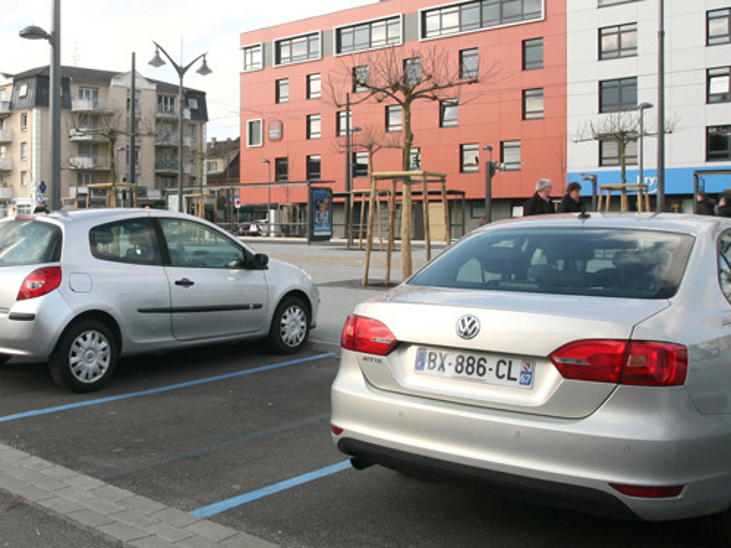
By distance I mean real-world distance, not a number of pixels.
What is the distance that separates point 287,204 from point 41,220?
1999 inches

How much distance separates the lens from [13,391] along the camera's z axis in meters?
7.23

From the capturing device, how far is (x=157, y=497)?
4.67 m

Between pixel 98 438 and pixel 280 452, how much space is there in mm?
1251

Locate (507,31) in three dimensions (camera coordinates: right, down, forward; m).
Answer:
(7.67, -13.29, 51.03)

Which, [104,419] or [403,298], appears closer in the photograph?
[403,298]

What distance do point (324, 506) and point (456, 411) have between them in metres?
1.11

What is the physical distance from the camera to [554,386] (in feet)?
12.3

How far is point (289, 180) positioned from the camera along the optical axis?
59.5 meters

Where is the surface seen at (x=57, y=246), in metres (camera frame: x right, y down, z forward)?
(-2.52, -0.22, 7.17)

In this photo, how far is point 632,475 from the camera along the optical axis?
362 cm

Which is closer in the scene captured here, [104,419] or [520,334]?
[520,334]

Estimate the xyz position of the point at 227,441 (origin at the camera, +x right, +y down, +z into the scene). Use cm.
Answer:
(-90, 110, 585)

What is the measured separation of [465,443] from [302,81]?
5643 centimetres

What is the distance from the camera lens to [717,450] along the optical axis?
378 centimetres

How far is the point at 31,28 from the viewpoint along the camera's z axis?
17.2m

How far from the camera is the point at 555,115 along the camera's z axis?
49903mm

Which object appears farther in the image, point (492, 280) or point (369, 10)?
point (369, 10)

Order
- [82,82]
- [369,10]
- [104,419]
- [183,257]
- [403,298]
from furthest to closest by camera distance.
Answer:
[82,82], [369,10], [183,257], [104,419], [403,298]

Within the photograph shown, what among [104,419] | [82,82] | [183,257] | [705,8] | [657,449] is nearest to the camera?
[657,449]

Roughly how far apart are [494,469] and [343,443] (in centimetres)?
80

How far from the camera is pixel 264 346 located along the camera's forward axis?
31.3 ft

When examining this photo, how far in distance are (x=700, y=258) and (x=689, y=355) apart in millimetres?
766
